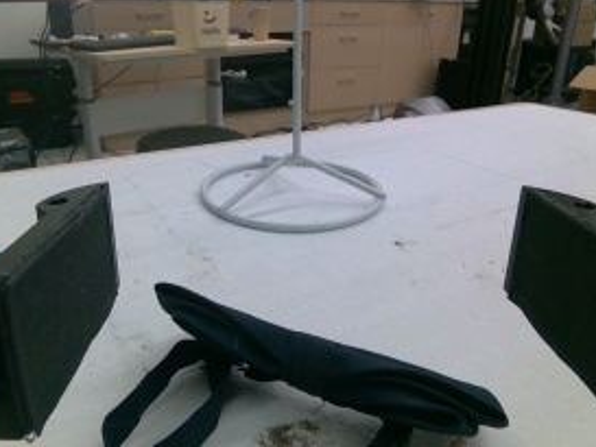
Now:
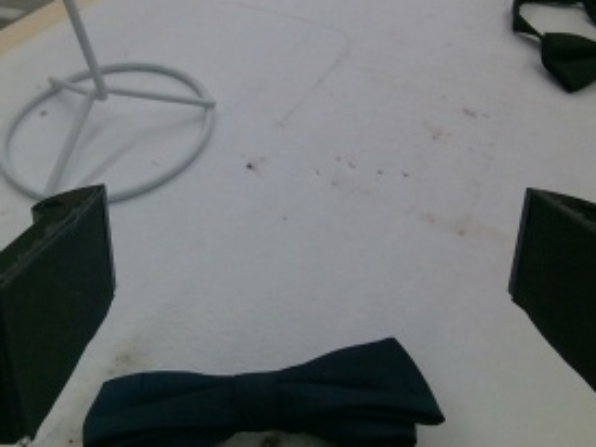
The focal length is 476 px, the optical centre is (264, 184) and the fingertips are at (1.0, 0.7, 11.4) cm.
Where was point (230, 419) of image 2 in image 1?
[280, 368]
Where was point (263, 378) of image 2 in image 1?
[324, 342]
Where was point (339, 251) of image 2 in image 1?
[459, 322]
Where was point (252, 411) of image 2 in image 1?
[302, 358]
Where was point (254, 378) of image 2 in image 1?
[310, 338]
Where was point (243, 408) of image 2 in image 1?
[295, 355]
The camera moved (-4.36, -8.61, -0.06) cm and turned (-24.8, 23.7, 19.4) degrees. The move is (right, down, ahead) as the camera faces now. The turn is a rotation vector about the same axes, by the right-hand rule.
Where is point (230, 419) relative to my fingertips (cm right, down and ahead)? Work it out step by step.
In image 1: (280, 368)
Lens distortion: small
With the camera's turn undone = (280, 368) rotated by (24.8, -23.7, -19.4) degrees = (107, 177)
Disparity in y = 177 - 419 = -242 px
Pixels from centre = 177 - 184 = -7 px
Depth = (focal length * move down - pixels from centre * move ahead) / disparity = (476 * (-8.61) - (-7) * (-0.06)) / (-242) = (-4098.36 - 0.42) / (-242) = -4098.78 / (-242) = 16.9 cm
Right of the camera = (x - centre x) * depth / focal length = (230 - 264) * 16.9 / 476 = -1.2 cm
Down from the camera = (y - centre y) * depth / focal length = (419 - 184) * 16.9 / 476 = 8.3 cm
Offset = (right, down, depth) - fingertips = (-1.2, 8.3, 16.9) - (1.0, 0.7, 11.4) = (-2.2, 7.6, 5.5) cm
Between the fingers? no
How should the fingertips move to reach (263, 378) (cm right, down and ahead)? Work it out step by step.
In image 1: (324, 342)
Lens distortion: small
With the camera's turn undone = (324, 342) rotated by (24.8, -23.7, -19.4) degrees = (139, 138)
Disparity in y = 138 - 378 = -240 px
Pixels from centre = 138 - 184 = -46 px
Depth = (focal length * move down - pixels from centre * move ahead) / disparity = (476 * (-8.61) - (-46) * (-0.06)) / (-240) = (-4098.36 - 2.76) / (-240) = -4101.12 / (-240) = 17.1 cm
Right of the camera = (x - centre x) * depth / focal length = (263 - 264) * 17.1 / 476 = 0.0 cm
Down from the camera = (y - centre y) * depth / focal length = (378 - 184) * 17.1 / 476 = 7.0 cm
Offset = (right, down, depth) - fingertips = (0.0, 7.0, 17.1) - (1.0, 0.7, 11.4) = (-1.0, 6.3, 5.7) cm
Between the fingers? no
